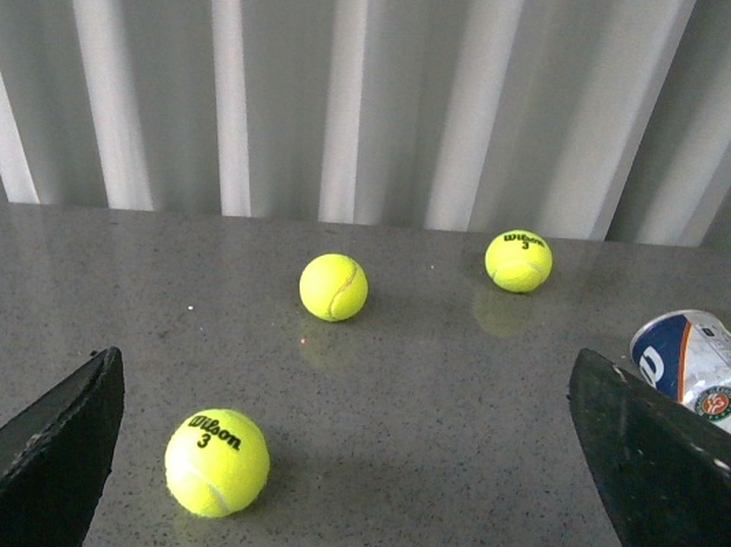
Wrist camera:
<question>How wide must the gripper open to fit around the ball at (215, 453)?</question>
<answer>0.067 meters.</answer>
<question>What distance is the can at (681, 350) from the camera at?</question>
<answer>0.405 meters.</answer>
